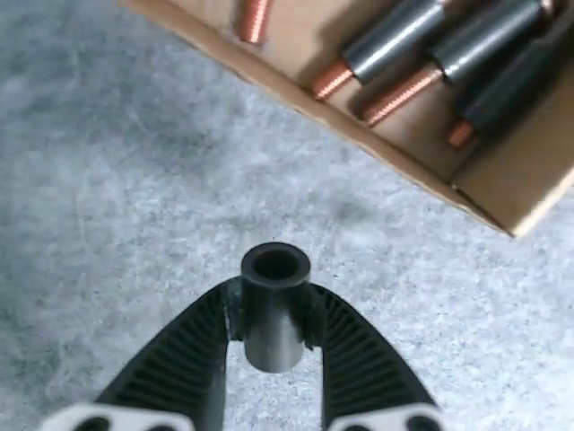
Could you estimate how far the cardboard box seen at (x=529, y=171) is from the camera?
0.136 m
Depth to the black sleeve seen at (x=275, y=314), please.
0.104 m
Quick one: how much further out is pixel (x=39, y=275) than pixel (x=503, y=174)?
0.049 m
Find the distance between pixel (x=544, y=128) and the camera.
0.142 m
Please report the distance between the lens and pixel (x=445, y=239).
0.185 m
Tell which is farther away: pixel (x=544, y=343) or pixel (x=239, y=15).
pixel (x=544, y=343)
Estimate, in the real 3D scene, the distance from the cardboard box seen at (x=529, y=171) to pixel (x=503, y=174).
0.011 m
